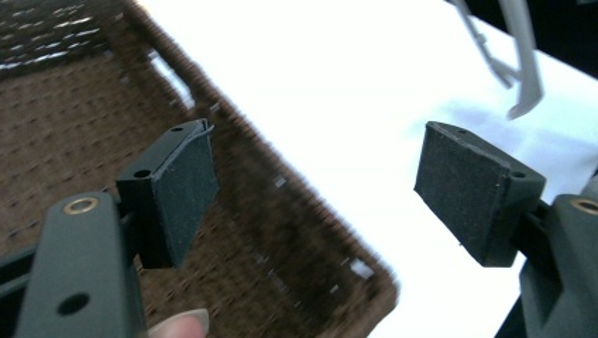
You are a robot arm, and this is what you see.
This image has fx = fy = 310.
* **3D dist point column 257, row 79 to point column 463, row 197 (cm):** 29.7
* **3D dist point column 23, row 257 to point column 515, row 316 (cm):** 29.1
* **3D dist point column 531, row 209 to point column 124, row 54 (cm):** 32.8
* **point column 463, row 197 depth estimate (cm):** 8.9
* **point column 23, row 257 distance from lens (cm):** 6.5
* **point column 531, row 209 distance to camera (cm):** 7.5
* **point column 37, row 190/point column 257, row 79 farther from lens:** point column 257, row 79
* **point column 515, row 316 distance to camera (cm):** 22.9
